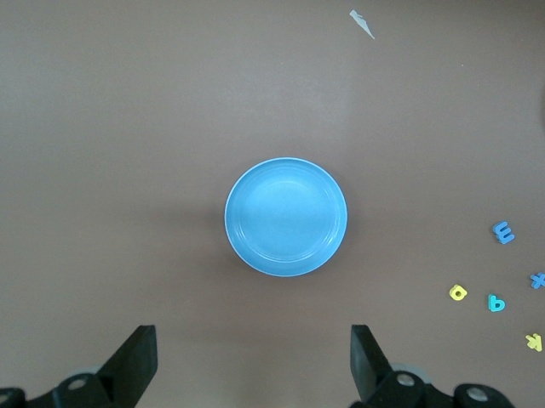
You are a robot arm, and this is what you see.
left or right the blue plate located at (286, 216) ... right
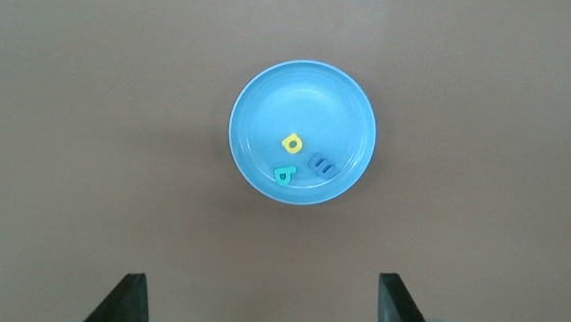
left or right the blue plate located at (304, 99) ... right
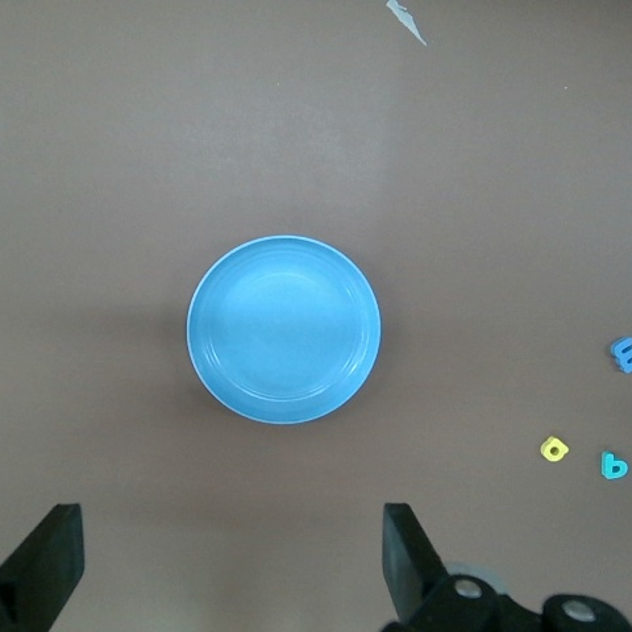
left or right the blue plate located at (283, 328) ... right
